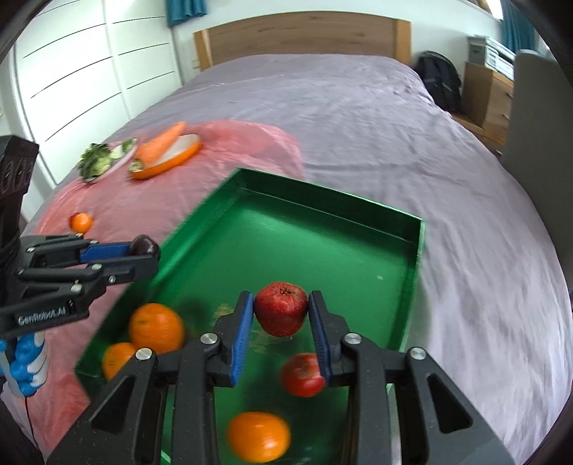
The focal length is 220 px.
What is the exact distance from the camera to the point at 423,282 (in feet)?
0.550

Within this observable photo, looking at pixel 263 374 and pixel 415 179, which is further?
pixel 415 179

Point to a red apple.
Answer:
(280, 308)

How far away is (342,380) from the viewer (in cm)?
6.2

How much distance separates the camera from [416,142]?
35.0 cm

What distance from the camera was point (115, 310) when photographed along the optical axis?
153mm

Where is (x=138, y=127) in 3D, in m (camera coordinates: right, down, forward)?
(-0.530, -0.424, 0.630)

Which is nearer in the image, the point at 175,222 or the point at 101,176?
the point at 175,222

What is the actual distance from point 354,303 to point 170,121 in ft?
2.356

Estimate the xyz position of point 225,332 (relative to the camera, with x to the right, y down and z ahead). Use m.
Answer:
(-0.021, 0.037, 0.081)

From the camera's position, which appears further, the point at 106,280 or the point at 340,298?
the point at 340,298

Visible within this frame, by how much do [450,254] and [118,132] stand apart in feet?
3.668

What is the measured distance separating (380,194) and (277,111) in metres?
0.394

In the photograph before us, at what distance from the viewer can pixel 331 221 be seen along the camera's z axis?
232mm

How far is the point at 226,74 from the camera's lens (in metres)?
0.997

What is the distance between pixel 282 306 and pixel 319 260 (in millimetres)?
102

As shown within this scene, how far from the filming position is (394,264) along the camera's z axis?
0.625 ft

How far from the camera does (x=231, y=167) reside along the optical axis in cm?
31.3

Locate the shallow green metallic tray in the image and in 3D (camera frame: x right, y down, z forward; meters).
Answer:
(322,200), at (0.046, -0.043, 0.231)
